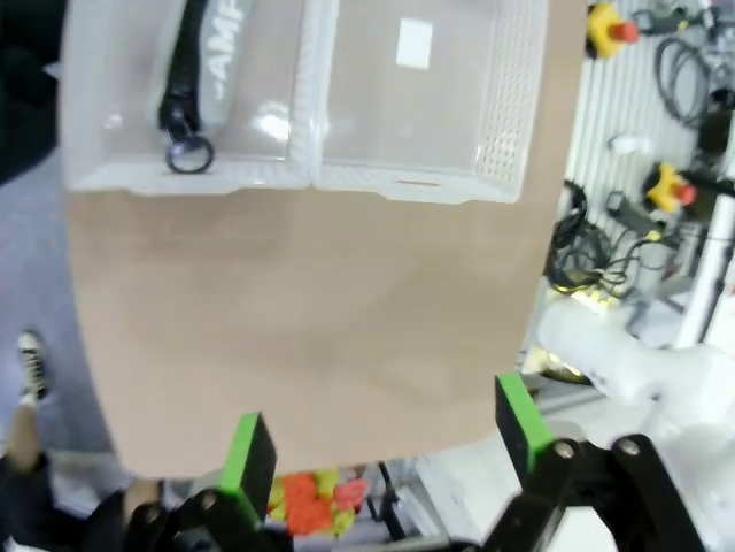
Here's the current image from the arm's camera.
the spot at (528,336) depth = 0.785 m.
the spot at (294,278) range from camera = 0.450 m.
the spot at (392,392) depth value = 0.559 m.
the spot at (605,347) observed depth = 0.624 m.
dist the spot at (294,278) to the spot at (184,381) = 0.188 m.
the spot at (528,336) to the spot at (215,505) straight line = 0.783 m.
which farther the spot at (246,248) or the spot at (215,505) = The spot at (246,248).
